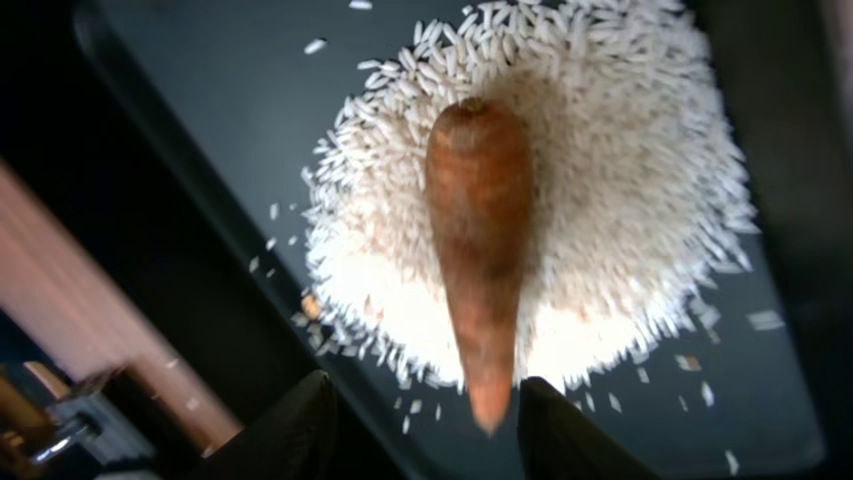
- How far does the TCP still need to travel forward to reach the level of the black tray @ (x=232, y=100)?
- The black tray @ (x=232, y=100): 7.6 cm.
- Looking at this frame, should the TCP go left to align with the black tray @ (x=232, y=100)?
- yes
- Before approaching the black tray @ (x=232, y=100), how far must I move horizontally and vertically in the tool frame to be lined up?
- It's 6.3 cm to the left and 5.2 cm up in the gripper's frame.
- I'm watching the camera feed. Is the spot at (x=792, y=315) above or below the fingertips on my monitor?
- The spot at (x=792, y=315) appears above the fingertips in the photo.
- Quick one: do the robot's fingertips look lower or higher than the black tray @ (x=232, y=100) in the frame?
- The robot's fingertips are lower in the frame.
